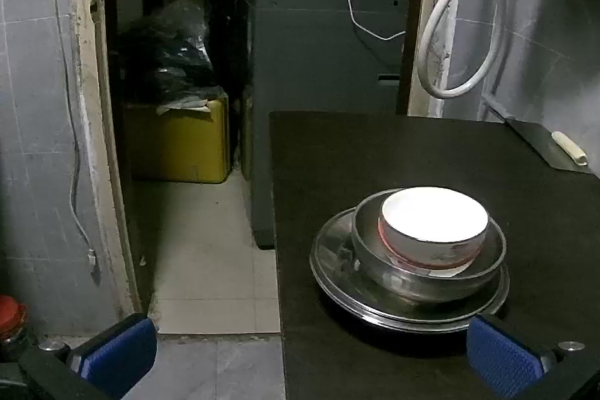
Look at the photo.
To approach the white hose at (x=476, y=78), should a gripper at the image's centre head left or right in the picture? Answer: Right
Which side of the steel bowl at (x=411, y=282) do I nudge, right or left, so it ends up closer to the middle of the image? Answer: Right
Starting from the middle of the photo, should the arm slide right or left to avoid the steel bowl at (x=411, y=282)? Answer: Left
